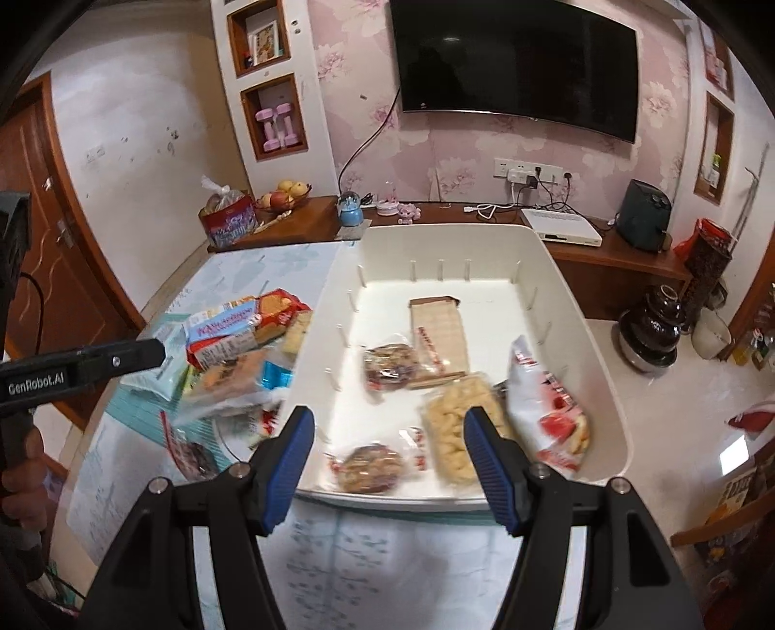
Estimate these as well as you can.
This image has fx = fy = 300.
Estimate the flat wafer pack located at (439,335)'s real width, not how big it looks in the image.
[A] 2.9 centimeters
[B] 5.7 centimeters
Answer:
[B]
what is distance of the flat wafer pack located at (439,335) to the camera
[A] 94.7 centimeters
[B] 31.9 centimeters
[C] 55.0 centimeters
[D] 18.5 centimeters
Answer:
[B]
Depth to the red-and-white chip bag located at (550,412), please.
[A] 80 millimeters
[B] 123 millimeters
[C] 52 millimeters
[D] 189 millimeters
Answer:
[D]
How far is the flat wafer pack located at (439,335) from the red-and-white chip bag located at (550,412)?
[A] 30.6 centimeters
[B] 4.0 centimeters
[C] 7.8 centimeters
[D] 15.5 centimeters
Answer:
[D]
